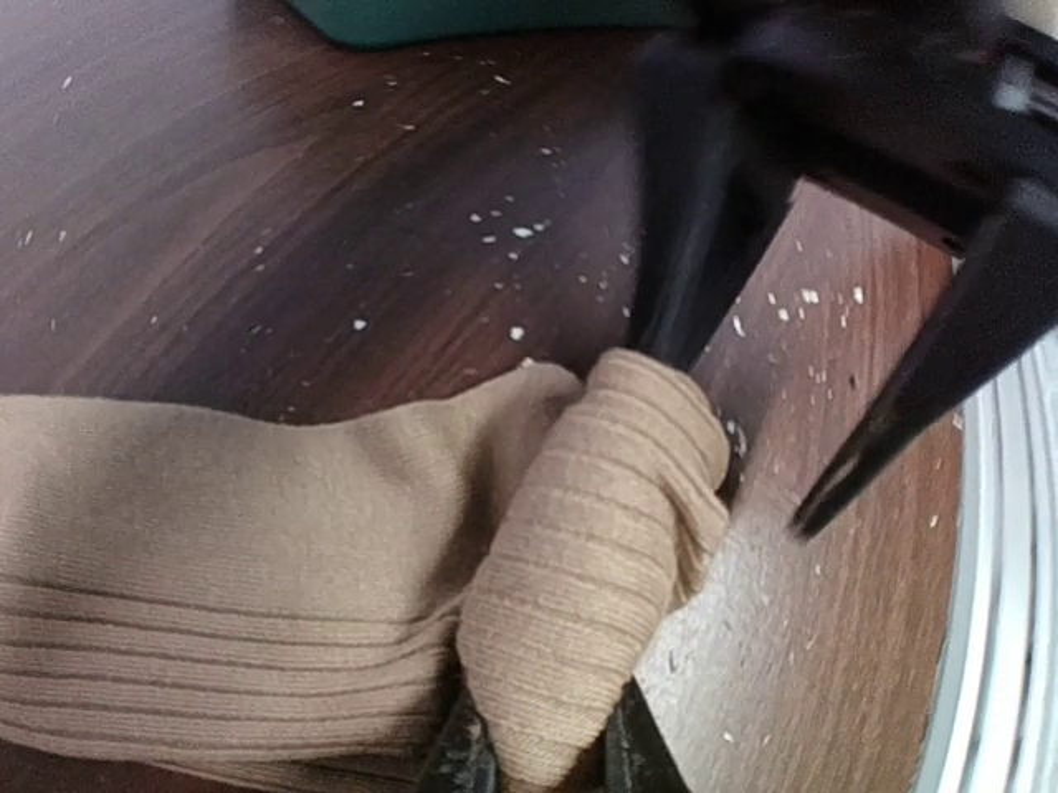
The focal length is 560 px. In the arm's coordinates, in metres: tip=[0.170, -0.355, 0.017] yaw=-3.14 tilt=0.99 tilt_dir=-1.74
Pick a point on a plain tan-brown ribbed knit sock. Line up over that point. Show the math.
Plain tan-brown ribbed knit sock: pixel (233, 593)
Spot straight below the gripper: (549, 696)
Offset right in the picture ≈ -0.062 m
Offset up in the picture ≈ 0.014 m
Picture right, in the arm's axes = (cos(yaw), sin(yaw)) = (cos(-3.14), sin(-3.14)) = (-1.000, -0.002)
Picture up, in the arm's axes = (-sin(yaw), cos(yaw)) = (0.002, -1.000)
Move = offset right · picture right + offset up · picture up = -0.062 · (-1.000, -0.002) + 0.014 · (0.002, -1.000) = (0.062, -0.014) m
Goal = tip + move = (0.170, -0.355) + (0.062, -0.014) = (0.232, -0.369) m
Length of the move = √(0.062² + (-0.014)²) = 0.064 m
Lined up before moving (within 0.02 m)? 0.064 ≥ 0.02, so no
